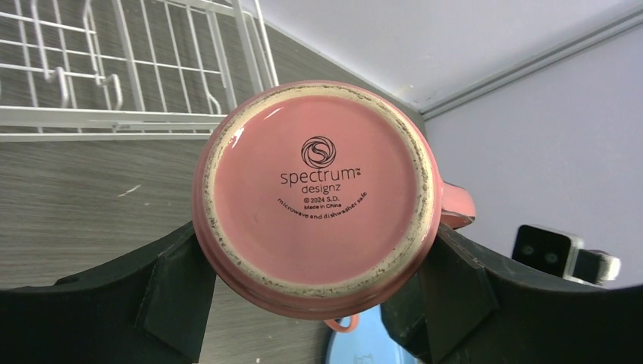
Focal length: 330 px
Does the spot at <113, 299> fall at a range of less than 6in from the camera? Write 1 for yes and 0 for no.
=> 1
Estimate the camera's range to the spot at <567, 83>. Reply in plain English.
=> The distance from the camera to the spot at <567, 83> is 68.1cm.
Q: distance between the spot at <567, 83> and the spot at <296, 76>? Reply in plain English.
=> A straight line from the spot at <567, 83> to the spot at <296, 76> would be 57.1cm long.
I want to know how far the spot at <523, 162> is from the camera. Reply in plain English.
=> Relative to the camera, the spot at <523, 162> sits at a depth of 71.6cm.
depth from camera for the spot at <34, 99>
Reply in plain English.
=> The spot at <34, 99> sits 29.5cm from the camera.
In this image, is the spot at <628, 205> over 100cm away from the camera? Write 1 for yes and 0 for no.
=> 0
